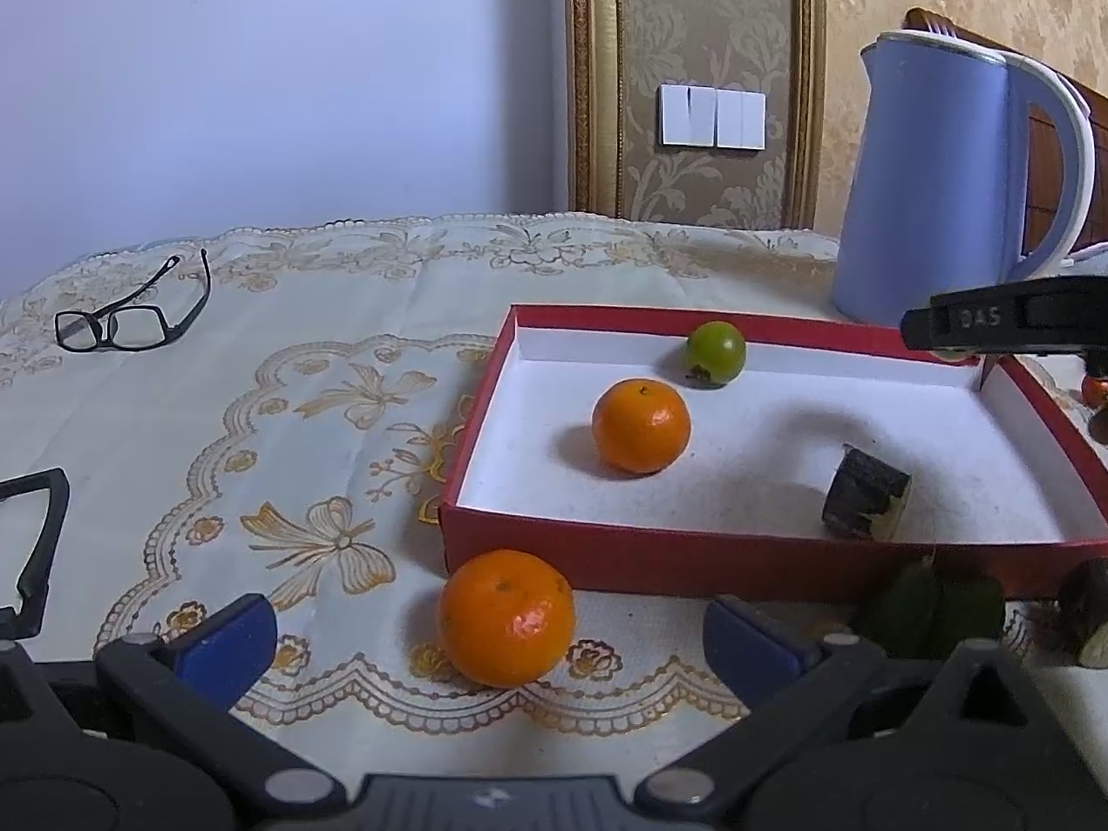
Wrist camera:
the orange @ <506, 620> width, estimated ... 41 millimetres.
